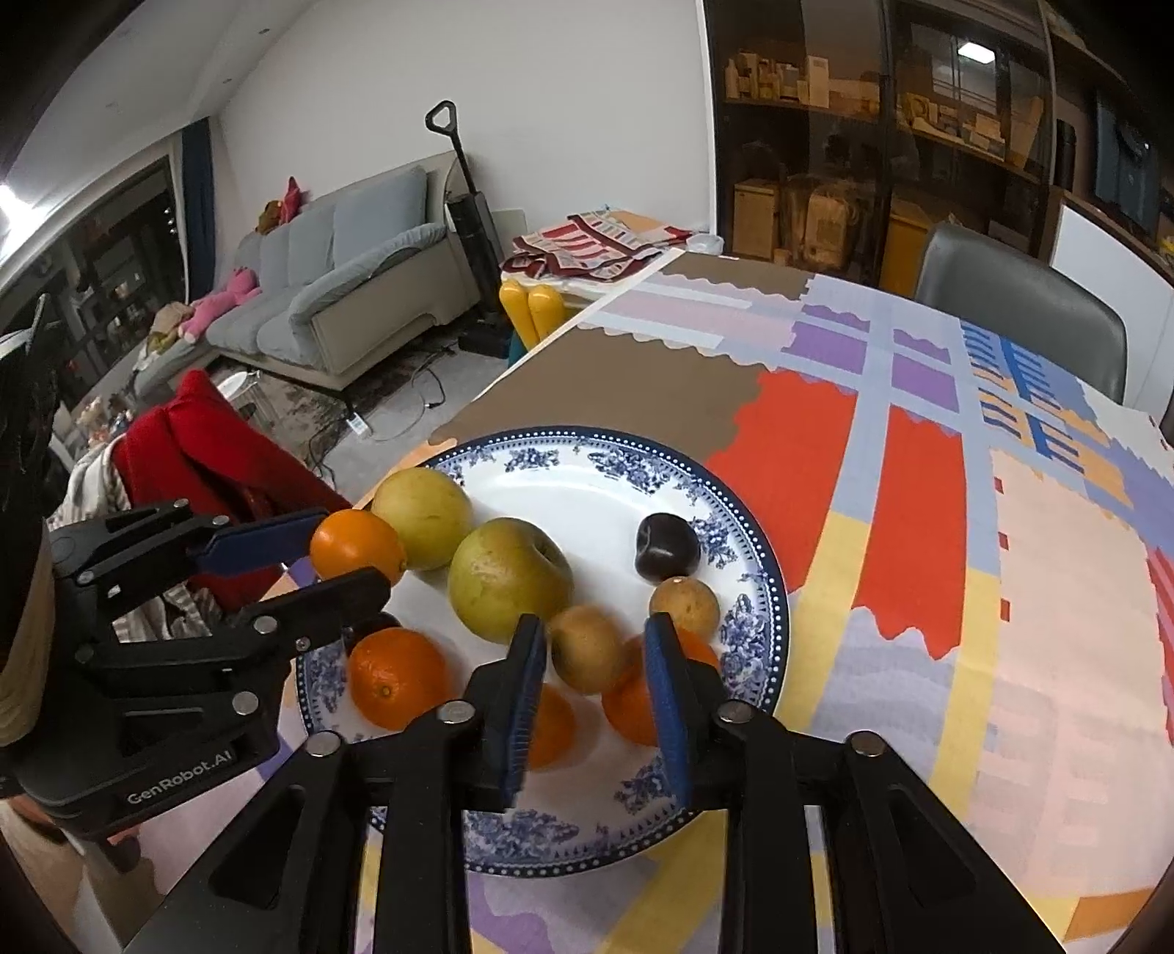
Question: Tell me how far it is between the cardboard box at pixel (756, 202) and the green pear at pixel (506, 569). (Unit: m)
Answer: About 1.221 m

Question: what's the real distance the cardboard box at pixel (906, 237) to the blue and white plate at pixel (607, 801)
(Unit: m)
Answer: About 1.176 m

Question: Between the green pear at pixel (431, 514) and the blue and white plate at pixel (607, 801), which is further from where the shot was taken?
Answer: The green pear

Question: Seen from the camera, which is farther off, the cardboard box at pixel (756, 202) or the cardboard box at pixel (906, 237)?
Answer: The cardboard box at pixel (756, 202)

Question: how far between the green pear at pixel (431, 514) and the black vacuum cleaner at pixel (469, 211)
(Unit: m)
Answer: About 1.716 m

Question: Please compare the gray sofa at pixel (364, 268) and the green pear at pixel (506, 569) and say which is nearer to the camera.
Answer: The green pear

